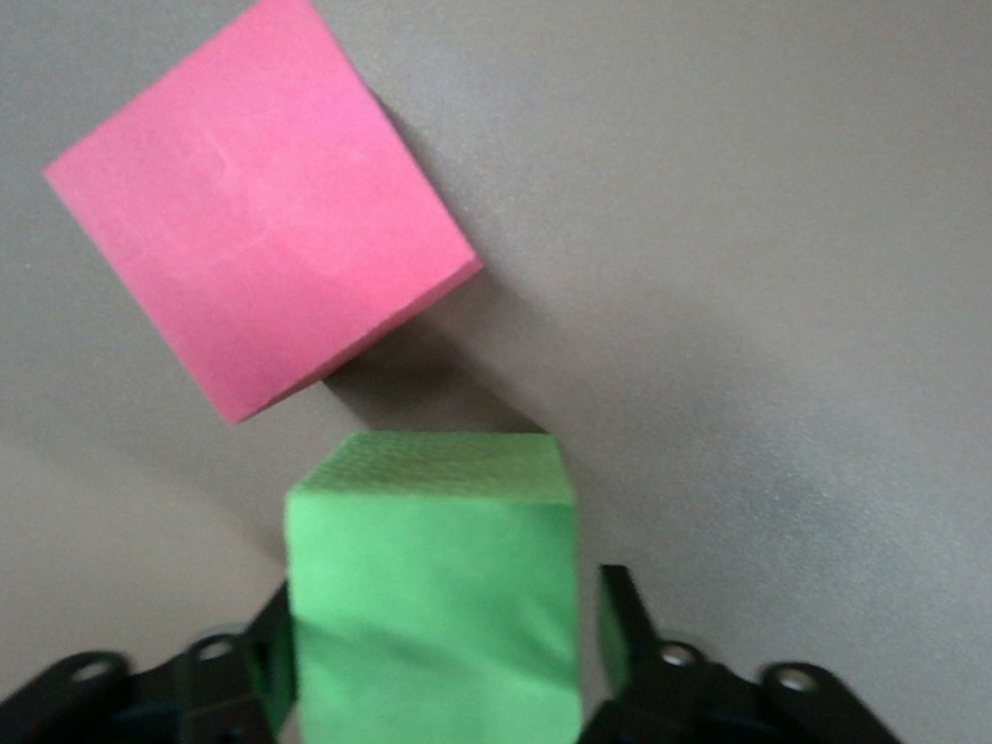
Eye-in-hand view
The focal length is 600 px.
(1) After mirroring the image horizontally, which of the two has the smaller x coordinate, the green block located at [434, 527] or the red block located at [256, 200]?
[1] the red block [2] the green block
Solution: 2
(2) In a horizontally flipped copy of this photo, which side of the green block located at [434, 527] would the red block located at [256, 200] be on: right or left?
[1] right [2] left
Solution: 1
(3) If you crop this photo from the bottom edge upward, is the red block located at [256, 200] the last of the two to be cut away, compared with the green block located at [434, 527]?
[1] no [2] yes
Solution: 2
